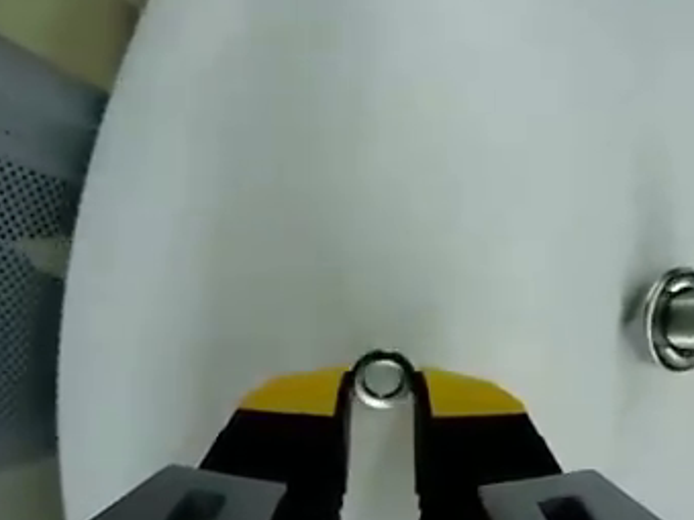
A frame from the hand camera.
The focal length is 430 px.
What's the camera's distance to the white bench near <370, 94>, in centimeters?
14.3
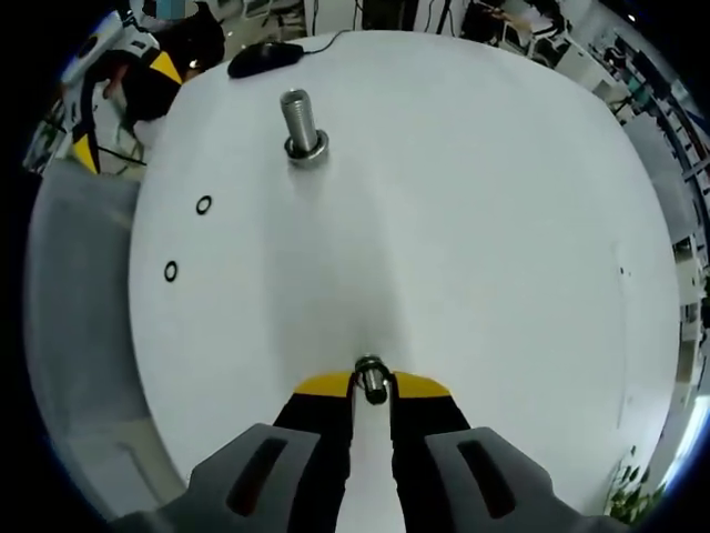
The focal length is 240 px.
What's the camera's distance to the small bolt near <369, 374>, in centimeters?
12.2
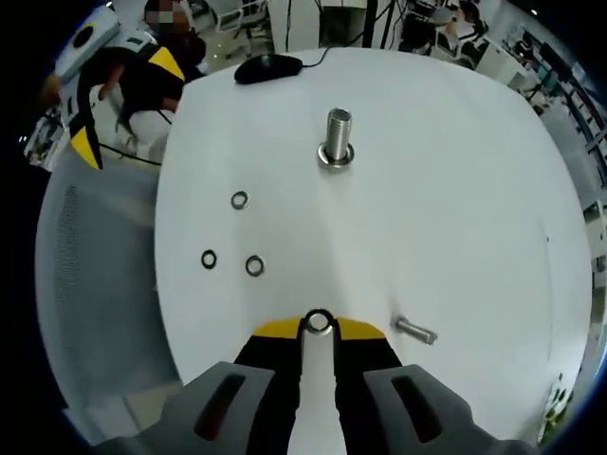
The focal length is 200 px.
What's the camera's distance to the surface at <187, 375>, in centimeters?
14.5
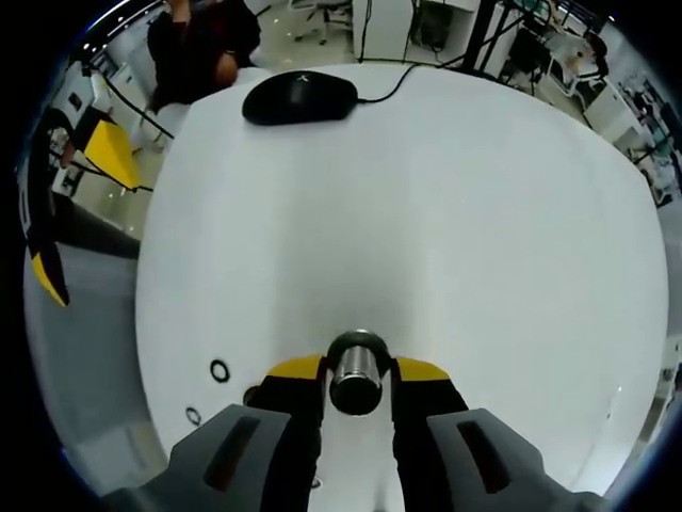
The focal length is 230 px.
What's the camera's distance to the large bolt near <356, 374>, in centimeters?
7.3
